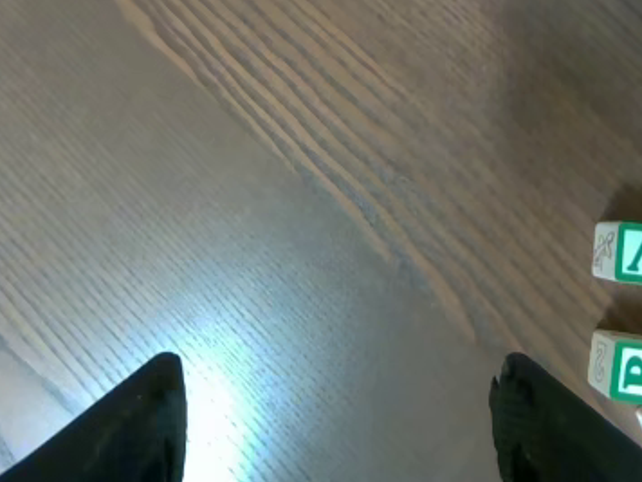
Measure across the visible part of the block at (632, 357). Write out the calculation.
True size: about 3.3 cm
Endpoints: (627, 400), (635, 334)
Size in pixels = sqrt((635 - 627)^2 + (400 - 334)^2) = 66 px
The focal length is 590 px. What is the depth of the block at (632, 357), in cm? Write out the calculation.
Depth = focal length * true size / size in pixels = 590 * 3.3 / 66 = 29.5 cm
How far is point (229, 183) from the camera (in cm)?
34.3
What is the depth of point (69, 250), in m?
0.347
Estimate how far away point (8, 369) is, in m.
0.344
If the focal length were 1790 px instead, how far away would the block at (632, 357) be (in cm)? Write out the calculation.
Depth = focal length * true size / size in pixels = 1790 * 3.3 / 66 = 89.5 cm
